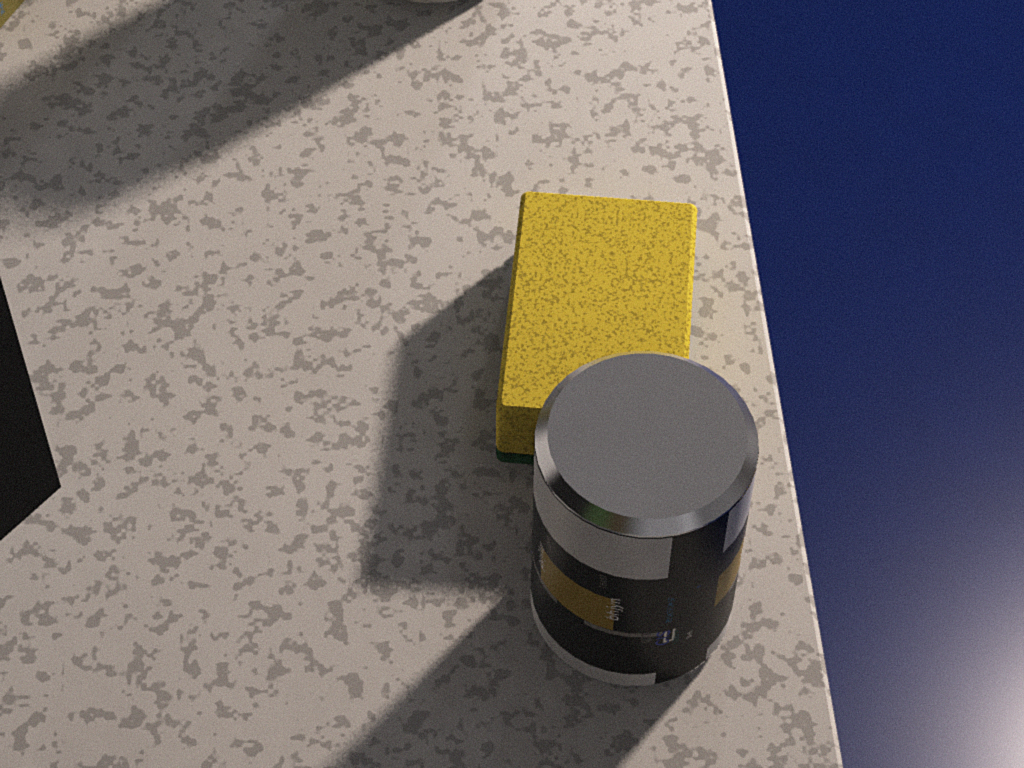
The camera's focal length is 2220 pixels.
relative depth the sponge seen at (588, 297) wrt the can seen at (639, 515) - 14.5 cm
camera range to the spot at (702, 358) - 88.4 cm
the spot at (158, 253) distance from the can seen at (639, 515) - 29.2 cm
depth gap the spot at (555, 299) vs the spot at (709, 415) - 12.1 cm
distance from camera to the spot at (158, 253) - 91.3 cm
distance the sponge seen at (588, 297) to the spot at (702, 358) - 5.9 cm
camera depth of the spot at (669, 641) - 76.9 cm
